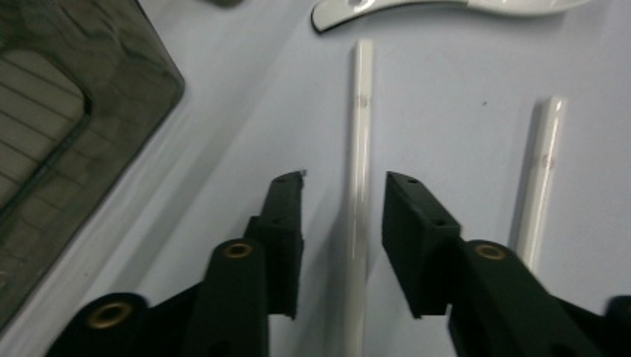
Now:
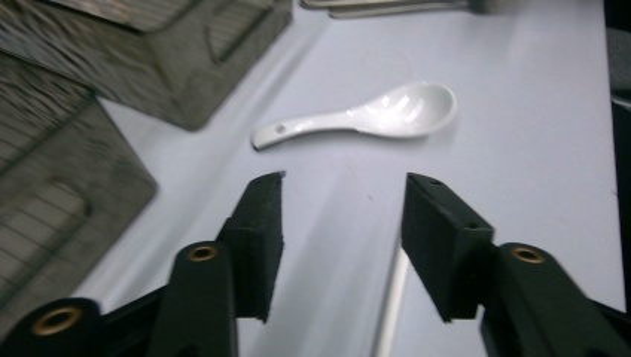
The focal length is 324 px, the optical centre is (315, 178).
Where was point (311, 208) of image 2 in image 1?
[400, 116]
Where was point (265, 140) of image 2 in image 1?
[332, 19]
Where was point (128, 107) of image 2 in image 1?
out of view
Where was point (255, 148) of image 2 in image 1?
[316, 29]
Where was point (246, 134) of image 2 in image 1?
[304, 10]
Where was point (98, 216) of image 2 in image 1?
[106, 118]
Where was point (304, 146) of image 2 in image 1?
[384, 28]
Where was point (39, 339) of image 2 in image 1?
on the gripper
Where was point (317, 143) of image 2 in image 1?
[403, 24]
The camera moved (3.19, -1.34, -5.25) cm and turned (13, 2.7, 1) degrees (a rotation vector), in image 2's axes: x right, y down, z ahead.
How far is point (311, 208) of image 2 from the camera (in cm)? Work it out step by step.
In image 1: (400, 116)
Lens distortion: small
Without the rotation = (400, 116) rotated by (-13, -2.7, -1) degrees = (382, 189)
Disparity in x = 382 - 311 = 71 px
Pixels from centre = 382 - 315 = 67 px
Depth = (focal length * move right - pixels from centre * move ahead) / disparity = (324 * 3.19 - 67 * (-5.25)) / 71 = (1033.56 - (-351.75)) / 71 = 1385.31 / 71 = 19.5 cm
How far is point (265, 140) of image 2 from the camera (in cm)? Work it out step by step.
In image 1: (332, 19)
Lens distortion: small
Without the rotation = (332, 19) rotated by (-13, -2.7, -1) degrees = (314, 102)
Disparity in x = 314 - 265 = 49 px
Pixels from centre = 314 - 315 = -1 px
Depth = (focal length * move right - pixels from centre * move ahead) / disparity = (324 * 3.19 - (-1) * (-5.25)) / 49 = (1033.56 - 5.25) / 49 = 1028.31 / 49 = 21.0 cm
